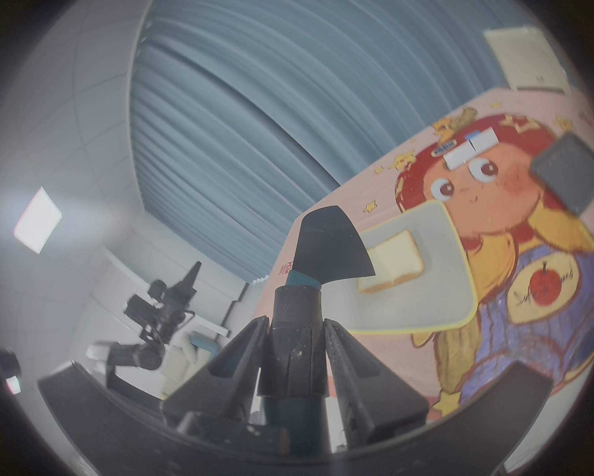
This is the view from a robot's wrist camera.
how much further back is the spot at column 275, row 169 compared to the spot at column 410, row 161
32.7 in
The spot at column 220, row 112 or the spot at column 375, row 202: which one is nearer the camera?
the spot at column 375, row 202
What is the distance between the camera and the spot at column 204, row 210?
73.5 in
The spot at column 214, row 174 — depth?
54.8 in
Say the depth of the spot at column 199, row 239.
100.3 in
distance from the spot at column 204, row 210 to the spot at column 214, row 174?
26.0 in
